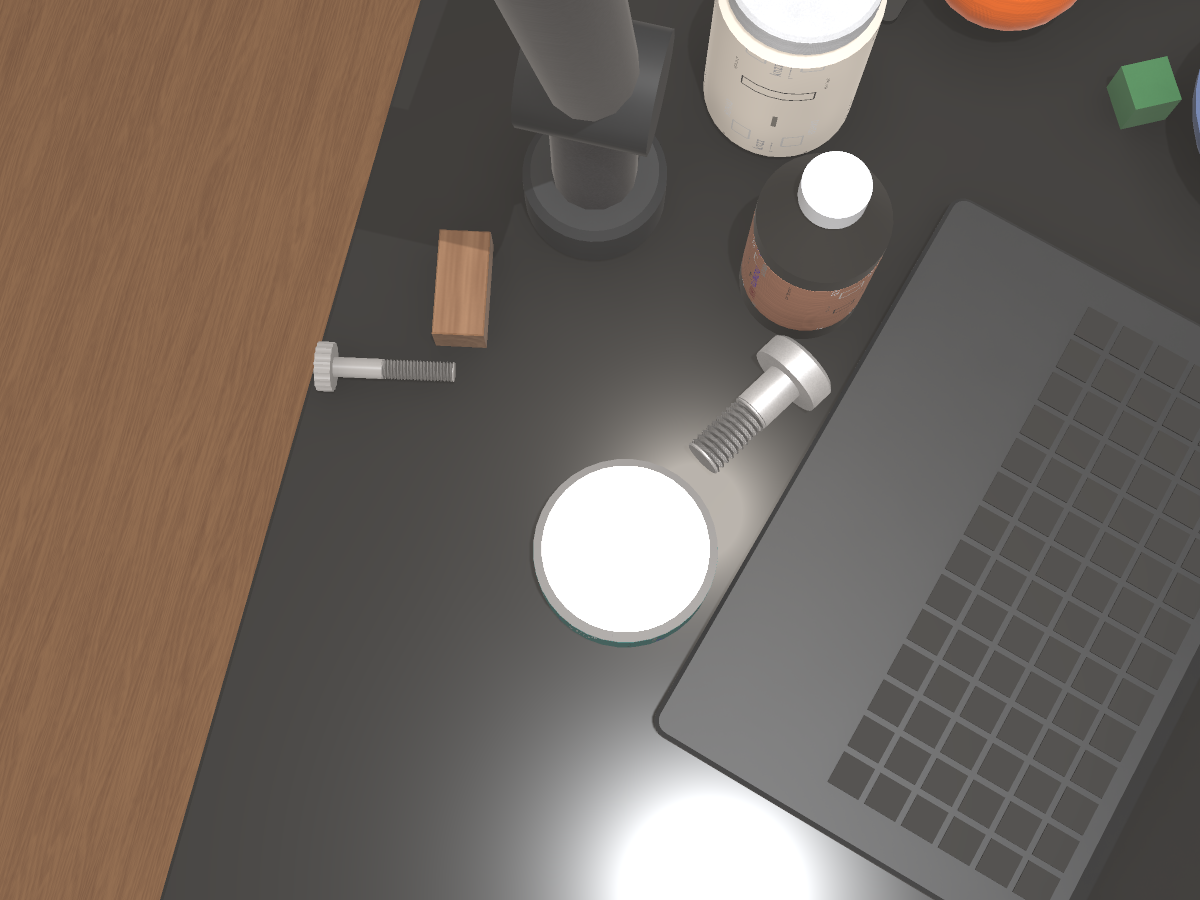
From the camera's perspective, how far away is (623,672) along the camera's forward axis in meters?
0.745

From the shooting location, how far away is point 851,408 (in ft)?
2.493

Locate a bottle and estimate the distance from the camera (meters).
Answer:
(814, 244), 0.681 meters

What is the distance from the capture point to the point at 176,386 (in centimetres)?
146.4

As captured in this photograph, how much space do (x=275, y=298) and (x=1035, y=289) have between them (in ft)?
2.889

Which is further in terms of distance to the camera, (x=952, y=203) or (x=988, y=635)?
(x=952, y=203)

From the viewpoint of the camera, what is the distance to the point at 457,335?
759 millimetres

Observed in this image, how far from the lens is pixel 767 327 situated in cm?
77.9

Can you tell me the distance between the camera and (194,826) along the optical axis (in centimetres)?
73.0

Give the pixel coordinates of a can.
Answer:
[625,552]

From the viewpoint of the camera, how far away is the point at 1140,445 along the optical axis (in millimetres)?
755

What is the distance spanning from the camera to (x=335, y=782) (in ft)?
2.410

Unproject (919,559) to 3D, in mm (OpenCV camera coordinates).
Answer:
(150, 52, 744)

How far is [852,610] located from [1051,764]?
113 mm

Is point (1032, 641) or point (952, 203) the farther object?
point (952, 203)

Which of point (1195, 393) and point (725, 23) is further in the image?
point (1195, 393)

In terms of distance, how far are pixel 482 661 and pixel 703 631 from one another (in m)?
0.105

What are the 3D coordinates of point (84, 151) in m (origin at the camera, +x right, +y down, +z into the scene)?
(-0.493, -0.286, 1.514)

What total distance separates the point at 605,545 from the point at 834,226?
0.580 feet
